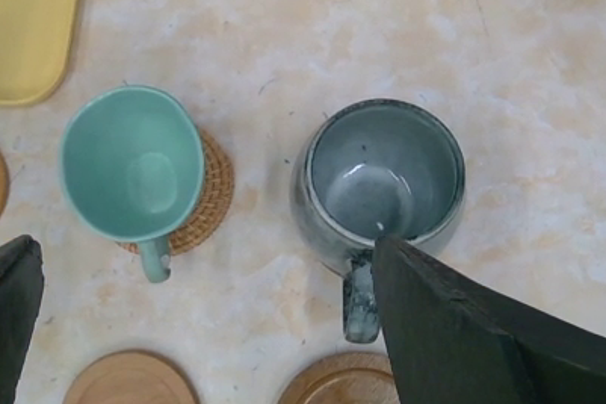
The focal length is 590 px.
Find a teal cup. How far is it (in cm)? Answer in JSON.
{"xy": [130, 158], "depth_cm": 39.9}
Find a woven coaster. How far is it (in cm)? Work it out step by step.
Pixel: (212, 209)
Edge pixels: (192, 249), (220, 149)
Span in pixels = √((220 - 192)² + (249 - 149)²) = 104 px
True span ≈ 7.1 cm
Depth = focal length × true span / span in pixels = 590 × 7.1 / 104 = 40.3 cm
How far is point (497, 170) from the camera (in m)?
0.385
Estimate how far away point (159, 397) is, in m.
0.363
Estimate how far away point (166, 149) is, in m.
0.393
